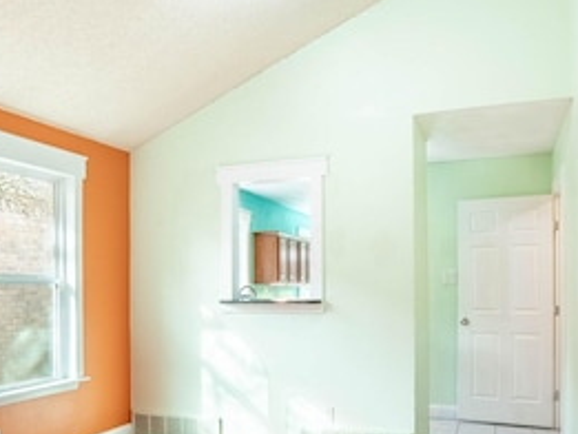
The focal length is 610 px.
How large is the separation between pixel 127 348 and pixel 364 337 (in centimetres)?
182

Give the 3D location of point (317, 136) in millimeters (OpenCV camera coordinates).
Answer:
(164, -539, 4363)

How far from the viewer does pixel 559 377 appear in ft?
16.7

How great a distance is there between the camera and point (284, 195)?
6.56 metres

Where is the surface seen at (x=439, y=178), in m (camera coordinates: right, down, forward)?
(1.28, -0.31, 5.70)

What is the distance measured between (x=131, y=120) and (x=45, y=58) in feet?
3.58

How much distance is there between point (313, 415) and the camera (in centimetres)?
415

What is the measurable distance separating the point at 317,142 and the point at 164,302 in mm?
1628

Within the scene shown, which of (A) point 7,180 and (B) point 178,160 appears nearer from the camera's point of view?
(A) point 7,180

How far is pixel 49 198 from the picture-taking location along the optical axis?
158 inches

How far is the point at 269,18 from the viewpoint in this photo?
390 centimetres

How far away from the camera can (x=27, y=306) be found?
12.1 feet

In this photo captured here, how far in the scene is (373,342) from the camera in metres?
4.11

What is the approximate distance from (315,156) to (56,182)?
1786 millimetres

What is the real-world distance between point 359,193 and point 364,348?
3.41 feet

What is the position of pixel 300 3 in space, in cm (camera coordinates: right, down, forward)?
(3, -127, 390)

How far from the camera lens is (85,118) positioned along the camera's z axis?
4.00 meters

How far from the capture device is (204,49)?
3.88 m

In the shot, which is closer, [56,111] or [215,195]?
[56,111]

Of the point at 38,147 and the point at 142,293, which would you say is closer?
the point at 38,147

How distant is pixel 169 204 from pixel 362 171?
1.45 m
